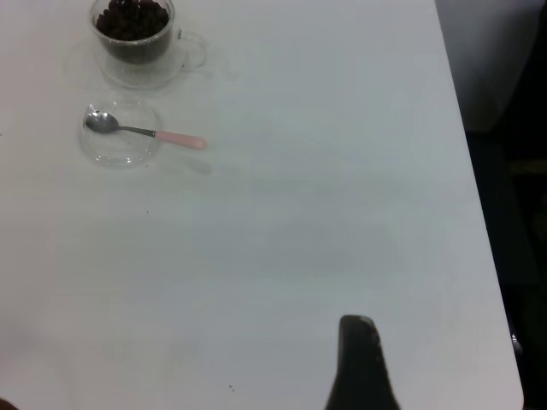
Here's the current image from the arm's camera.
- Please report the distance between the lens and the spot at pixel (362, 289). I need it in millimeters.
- Close to 489 mm.
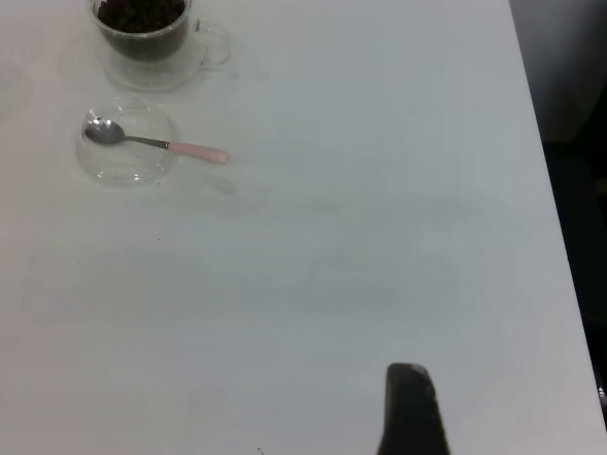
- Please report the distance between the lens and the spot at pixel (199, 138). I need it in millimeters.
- Close to 571 mm.
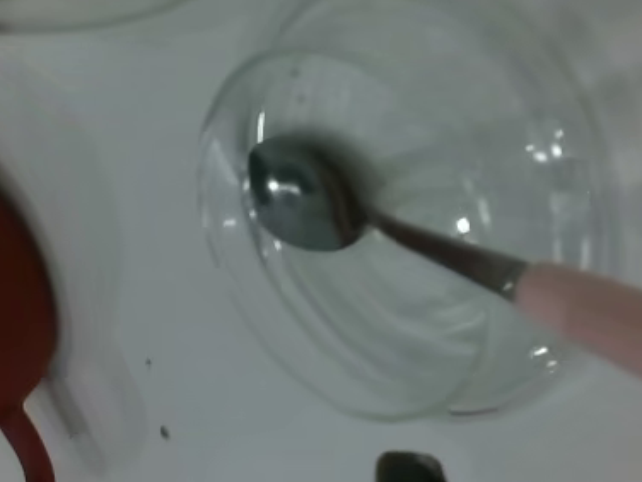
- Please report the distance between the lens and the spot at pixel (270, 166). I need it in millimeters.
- Close to 231 mm.
